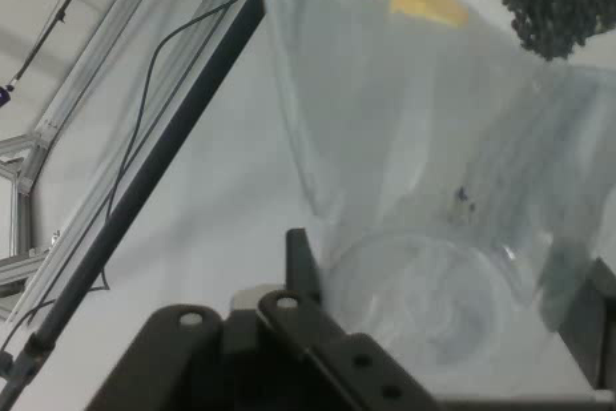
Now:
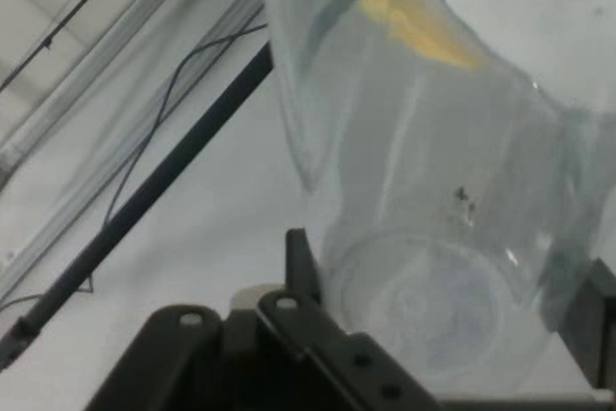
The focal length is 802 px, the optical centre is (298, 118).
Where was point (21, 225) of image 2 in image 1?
[64, 201]
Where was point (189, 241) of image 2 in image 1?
[219, 203]
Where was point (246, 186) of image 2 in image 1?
[266, 142]
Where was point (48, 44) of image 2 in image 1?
[62, 17]
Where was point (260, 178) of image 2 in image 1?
[278, 133]
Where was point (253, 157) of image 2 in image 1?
[270, 111]
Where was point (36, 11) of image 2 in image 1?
out of view
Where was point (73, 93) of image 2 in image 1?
[95, 62]
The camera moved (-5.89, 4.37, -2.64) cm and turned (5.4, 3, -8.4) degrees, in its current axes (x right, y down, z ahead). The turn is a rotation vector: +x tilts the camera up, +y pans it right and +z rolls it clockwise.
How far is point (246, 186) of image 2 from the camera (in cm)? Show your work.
In image 1: (266, 142)
Lens distortion: small
With the camera's turn undone = (266, 142) rotated by (-5.4, -3, 8.4) degrees = (215, 210)
Parallax in x = 215 - 246 = -31 px
Pixels from centre = 215 - 298 = -83 px
Depth = (focal length * move right - pixels from centre * move ahead) / parallax = (802 * (-5.89) - (-83) * (-2.64)) / (-31) = (-4723.78 - 219.12) / (-31) = -4942.9 / (-31) = 159.4 cm
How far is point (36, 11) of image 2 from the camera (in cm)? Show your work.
In image 1: out of view, so can't triangulate
Depth ≈ 312.4 cm
